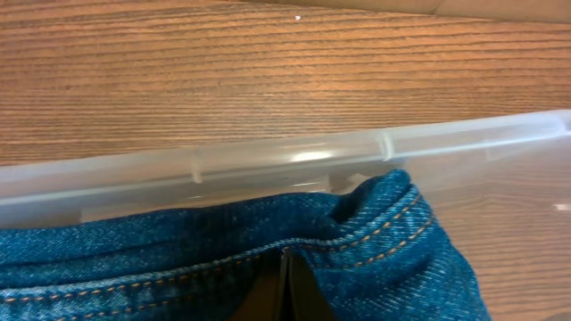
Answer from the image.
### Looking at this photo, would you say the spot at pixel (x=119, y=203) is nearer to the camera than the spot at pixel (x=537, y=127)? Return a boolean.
true

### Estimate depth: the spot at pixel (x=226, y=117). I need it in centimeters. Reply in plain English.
The camera's distance to the spot at pixel (x=226, y=117) comes out to 21.6 cm.

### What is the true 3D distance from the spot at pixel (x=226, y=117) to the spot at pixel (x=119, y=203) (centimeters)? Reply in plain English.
The straight-line distance between the spot at pixel (x=226, y=117) and the spot at pixel (x=119, y=203) is 9.4 cm.

